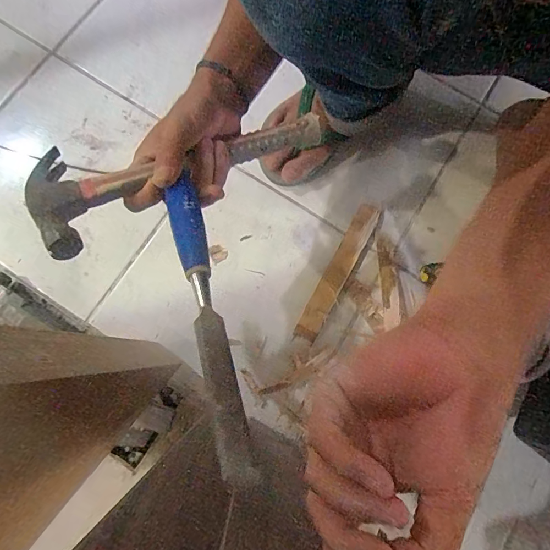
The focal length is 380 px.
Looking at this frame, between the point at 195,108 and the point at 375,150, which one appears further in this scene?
the point at 375,150

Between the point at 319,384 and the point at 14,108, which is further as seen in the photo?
the point at 14,108

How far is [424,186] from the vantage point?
568 mm

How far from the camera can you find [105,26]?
0.583m

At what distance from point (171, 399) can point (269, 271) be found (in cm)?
21.4

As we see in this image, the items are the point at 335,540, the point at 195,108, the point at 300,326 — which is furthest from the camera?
the point at 300,326

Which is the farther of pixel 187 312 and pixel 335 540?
pixel 187 312

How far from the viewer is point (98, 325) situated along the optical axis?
513 mm

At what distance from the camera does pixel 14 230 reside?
1.757 ft

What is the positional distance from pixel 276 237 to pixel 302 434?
26.6 centimetres

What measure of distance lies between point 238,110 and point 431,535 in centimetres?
36.3

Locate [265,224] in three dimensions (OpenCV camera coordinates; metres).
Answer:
(-0.013, -0.073, 0.552)

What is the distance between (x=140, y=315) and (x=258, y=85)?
1.062 feet

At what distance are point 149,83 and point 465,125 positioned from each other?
483mm

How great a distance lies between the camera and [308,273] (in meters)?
0.540

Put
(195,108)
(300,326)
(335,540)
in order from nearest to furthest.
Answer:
(335,540) < (195,108) < (300,326)

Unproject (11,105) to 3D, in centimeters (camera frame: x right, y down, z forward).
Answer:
(-37.3, -24.0, 54.3)

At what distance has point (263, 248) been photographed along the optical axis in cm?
54.6

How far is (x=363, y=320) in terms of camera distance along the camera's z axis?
0.526 metres

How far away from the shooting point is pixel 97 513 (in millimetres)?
469

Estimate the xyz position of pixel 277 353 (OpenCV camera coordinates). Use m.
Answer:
(0.003, 0.106, 0.520)

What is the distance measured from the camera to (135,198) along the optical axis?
0.325 m

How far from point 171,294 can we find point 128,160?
0.210 m
